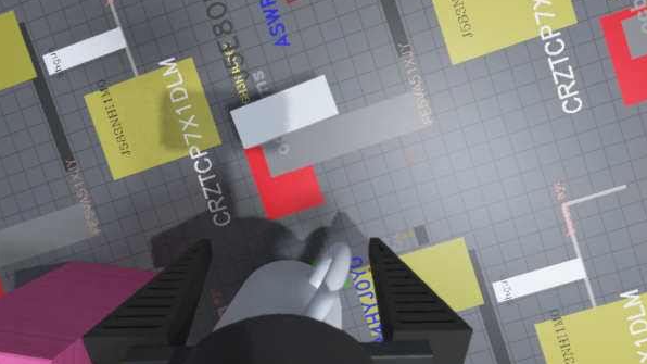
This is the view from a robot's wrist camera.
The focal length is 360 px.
The horizontal offset in the image from the tool tip to the block at (285, 112) is 0.5 centimetres to the left.
In the pointing direction, the distance still to close between the jaws and the block at (285, 112) is 6.5 centimetres.
